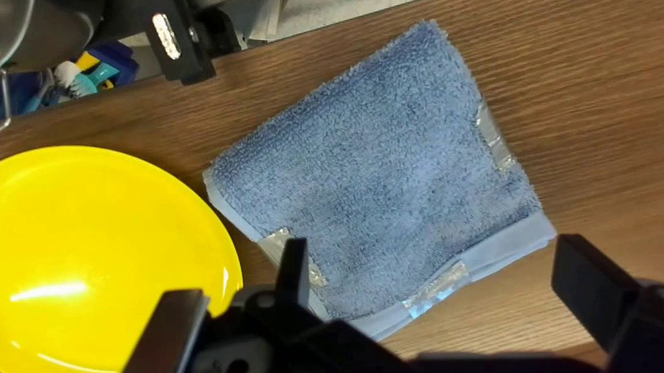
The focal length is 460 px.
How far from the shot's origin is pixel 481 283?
1.038 ft

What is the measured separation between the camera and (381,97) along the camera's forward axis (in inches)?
9.69

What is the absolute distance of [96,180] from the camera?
0.935 feet

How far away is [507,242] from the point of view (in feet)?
0.889

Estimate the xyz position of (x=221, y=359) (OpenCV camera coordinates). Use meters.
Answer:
(-0.027, 0.042, 0.110)

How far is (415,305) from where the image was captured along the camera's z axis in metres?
0.280

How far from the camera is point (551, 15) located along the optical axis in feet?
0.862

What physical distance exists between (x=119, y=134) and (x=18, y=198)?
7.7cm

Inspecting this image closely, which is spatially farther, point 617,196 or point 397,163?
point 617,196

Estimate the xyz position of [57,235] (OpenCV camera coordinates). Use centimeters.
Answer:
(-17.4, 3.1, 29.9)

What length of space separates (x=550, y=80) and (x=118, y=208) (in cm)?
27.8

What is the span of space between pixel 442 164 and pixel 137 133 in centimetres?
18.1

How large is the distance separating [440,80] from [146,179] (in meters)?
0.182

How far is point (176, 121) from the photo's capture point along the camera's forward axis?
0.278m

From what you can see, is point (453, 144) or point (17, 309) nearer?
point (453, 144)

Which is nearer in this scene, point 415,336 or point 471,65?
point 471,65

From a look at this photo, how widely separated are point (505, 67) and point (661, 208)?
15.3 cm

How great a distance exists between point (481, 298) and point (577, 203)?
0.094 metres

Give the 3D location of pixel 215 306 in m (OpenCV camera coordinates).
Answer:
(-0.079, 0.082, 0.313)

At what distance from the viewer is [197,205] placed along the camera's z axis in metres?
0.284

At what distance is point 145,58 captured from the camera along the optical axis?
26.9 cm
